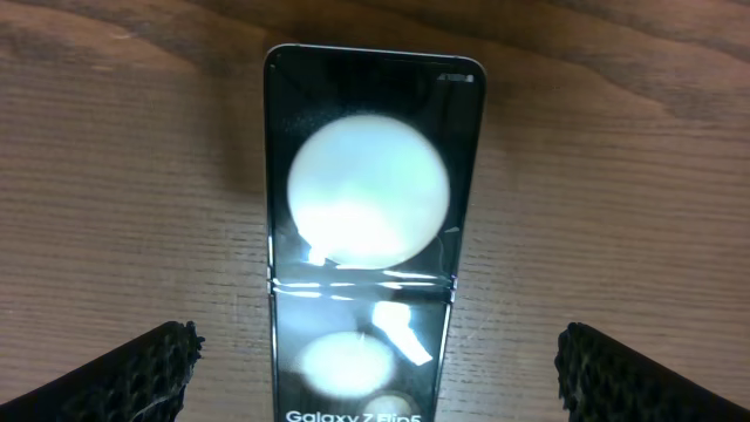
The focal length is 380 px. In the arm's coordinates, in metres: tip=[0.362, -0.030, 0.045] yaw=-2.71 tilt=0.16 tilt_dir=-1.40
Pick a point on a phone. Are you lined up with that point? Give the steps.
Phone: at (373, 111)
Where the gripper would land: (370, 265)
Offset right in the image ≈ 0.001 m
Offset up in the image ≈ 0.055 m
Image right, in the arm's axes = (cos(yaw), sin(yaw)) = (cos(-2.71), sin(-2.71)) = (-0.908, -0.418)
Image up, in the arm's axes = (-sin(yaw), cos(yaw)) = (0.418, -0.908)
Move = offset right × image right + offset up × image up = 0.001 × (-0.908, -0.418) + 0.055 × (0.418, -0.908) = (0.022, -0.050) m
Goal = tip + move = (0.362, -0.030) + (0.022, -0.050) = (0.384, -0.080) m
Distance to move = √(0.022² + (-0.050)²) = 0.055 m
Lined up (within 0.02 m)? 0.055 ≥ 0.02, so no
